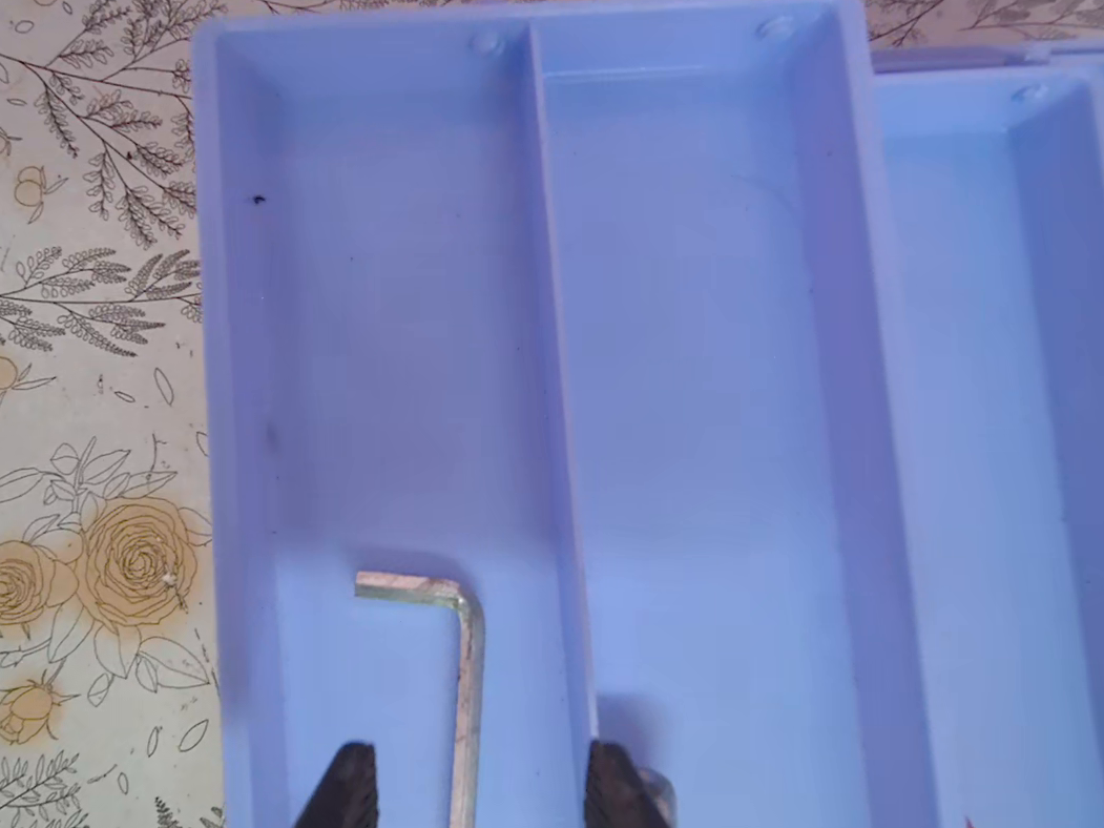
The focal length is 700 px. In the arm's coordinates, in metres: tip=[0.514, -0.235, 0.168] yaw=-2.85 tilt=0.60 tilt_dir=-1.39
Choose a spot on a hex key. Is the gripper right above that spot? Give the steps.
Hex key: pixel (465, 666)
Where the gripper would land: (462, 688)
Offset right in the picture ≈ 0.001 m
Offset up in the picture ≈ 0.004 m
Picture right, in the arm's axes = (cos(yaw), sin(yaw)) = (cos(-2.85), sin(-2.85)) = (-0.958, -0.287)
Picture up, in the arm's axes = (-sin(yaw), cos(yaw)) = (0.287, -0.958)
Move = offset right × picture right + offset up × picture up = 0.001 × (-0.958, -0.287) + 0.004 × (0.287, -0.958) = (0.000, -0.004) m
Target = tip + move = (0.514, -0.235) + (0.000, -0.004) = (0.514, -0.239) m
Length of the move = √(0.000² + (-0.004)²) = 0.004 m
Lined up (within 0.02 m)? 0.004 < 0.02, so yes
